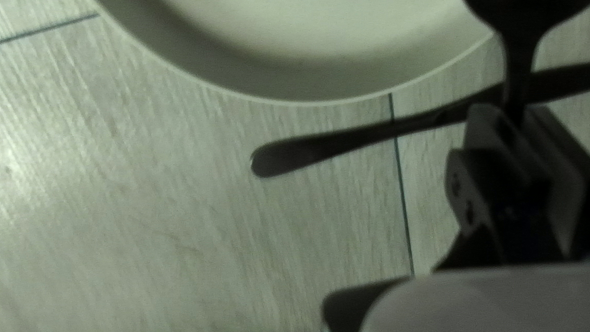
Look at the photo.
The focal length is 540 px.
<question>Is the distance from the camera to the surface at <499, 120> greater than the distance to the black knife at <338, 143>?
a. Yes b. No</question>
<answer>b. No</answer>
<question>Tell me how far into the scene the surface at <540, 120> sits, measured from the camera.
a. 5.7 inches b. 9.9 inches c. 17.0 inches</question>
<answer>a. 5.7 inches</answer>
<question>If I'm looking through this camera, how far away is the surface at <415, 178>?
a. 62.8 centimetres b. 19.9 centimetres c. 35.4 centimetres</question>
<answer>c. 35.4 centimetres</answer>
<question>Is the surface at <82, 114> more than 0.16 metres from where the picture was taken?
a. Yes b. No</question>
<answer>a. Yes</answer>
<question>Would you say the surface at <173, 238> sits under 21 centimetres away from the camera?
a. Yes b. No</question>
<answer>b. No</answer>
